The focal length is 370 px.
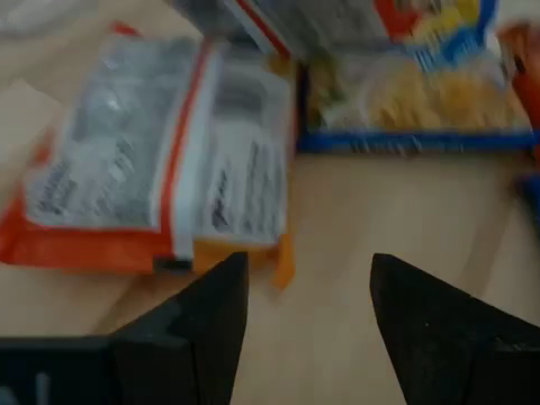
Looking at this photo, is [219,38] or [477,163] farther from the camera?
[477,163]

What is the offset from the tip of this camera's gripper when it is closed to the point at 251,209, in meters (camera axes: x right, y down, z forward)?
(-0.021, -0.017, 0.043)

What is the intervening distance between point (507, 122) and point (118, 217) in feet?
0.697

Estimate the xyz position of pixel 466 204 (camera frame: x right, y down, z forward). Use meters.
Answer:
(0.118, 0.001, 0.215)

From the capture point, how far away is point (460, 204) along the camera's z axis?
0.214m

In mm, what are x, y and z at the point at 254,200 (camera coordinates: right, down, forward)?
(-6, -1, 154)

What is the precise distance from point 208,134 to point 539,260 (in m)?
0.197

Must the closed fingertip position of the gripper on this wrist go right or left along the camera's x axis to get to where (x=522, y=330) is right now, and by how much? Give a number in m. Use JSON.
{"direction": "right", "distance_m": 0.030}

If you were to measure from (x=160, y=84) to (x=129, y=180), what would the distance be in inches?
2.21

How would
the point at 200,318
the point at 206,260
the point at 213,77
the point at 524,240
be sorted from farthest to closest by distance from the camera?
1. the point at 524,240
2. the point at 213,77
3. the point at 206,260
4. the point at 200,318

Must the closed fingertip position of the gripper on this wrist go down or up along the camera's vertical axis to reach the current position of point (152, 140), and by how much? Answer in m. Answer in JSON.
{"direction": "up", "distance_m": 0.048}

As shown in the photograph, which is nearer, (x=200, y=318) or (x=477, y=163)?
(x=200, y=318)

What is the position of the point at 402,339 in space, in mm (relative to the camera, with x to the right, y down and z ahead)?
(31, 32, 83)

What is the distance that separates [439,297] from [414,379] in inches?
0.78

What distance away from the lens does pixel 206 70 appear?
185 mm

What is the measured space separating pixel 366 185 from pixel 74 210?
0.150m

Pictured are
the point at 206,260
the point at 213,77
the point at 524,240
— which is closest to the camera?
the point at 206,260

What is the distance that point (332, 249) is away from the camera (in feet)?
0.618

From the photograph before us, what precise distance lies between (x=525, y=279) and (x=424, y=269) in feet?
0.197

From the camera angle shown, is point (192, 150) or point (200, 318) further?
point (192, 150)

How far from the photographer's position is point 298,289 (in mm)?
175

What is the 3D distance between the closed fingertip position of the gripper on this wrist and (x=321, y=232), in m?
0.085

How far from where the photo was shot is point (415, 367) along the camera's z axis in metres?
0.077

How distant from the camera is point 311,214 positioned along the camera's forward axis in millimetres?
197

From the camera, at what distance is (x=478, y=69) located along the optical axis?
0.214 metres

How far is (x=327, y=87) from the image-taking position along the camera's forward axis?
21.4cm

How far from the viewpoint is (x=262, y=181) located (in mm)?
159
